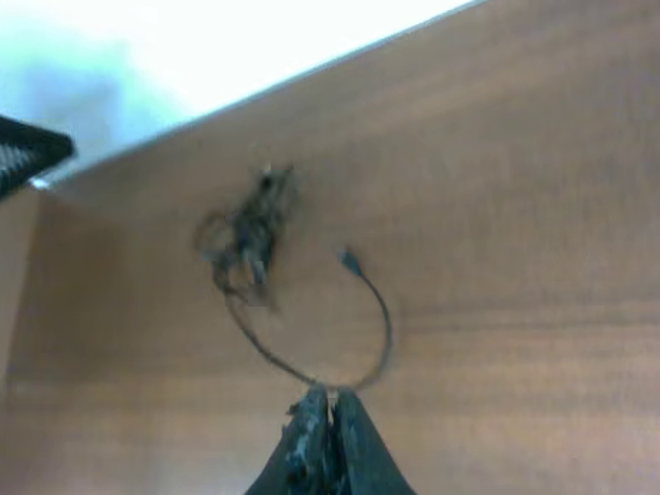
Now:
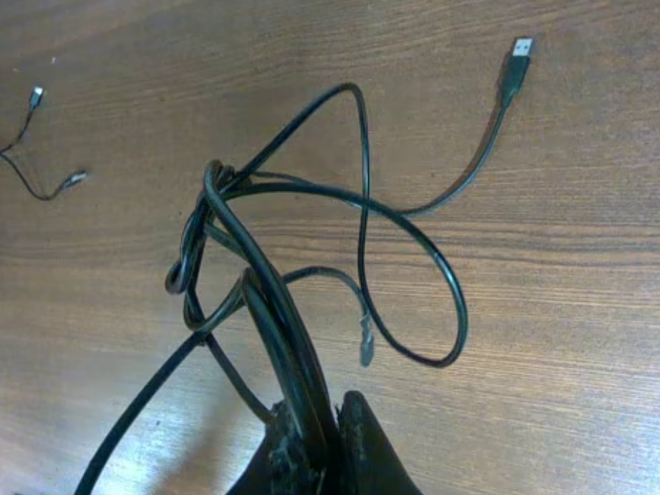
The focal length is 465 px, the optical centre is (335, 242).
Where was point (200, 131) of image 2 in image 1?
[306, 254]
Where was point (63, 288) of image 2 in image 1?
[170, 398]
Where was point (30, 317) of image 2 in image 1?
[135, 429]
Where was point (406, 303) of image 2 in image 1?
[502, 383]
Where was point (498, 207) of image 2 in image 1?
[572, 293]
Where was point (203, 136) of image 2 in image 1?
[308, 257]
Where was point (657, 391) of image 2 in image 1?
out of view
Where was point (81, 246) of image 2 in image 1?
[192, 357]
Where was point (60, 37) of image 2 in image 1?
[188, 192]
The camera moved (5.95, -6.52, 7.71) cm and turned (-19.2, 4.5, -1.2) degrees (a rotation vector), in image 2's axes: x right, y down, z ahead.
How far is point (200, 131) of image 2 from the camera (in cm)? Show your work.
In image 1: (306, 254)
Lens distortion: small
Corrected for the turn = (306, 254) rotated by (19.2, -4.5, 1.2) degrees = (268, 92)
Disparity in x = 268 - 200 = 68 px
Pixels from centre = 268 - 335 = -67 px
Depth = (focal length · move right - pixels from centre · move ahead) / disparity = (465 · 5.95 - (-67) · 7.71) / 68 = (2766.75 - (-516.57)) / 68 = 3283.32 / 68 = 48.3 cm
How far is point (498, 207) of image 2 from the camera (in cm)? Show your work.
In image 1: (572, 293)
Lens distortion: small
Corrected for the turn = (572, 293) rotated by (19.2, -4.5, 1.2) degrees = (532, 141)
Disparity in y = 141 - 207 = -66 px
Pixels from centre = 141 - 242 = -101 px
Depth = (focal length · move down - pixels from centre · move ahead) / disparity = (465 · (-6.52) - (-101) · 7.71) / (-66) = (-3031.8 - (-778.71)) / (-66) = -2253.09 / (-66) = 34.1 cm
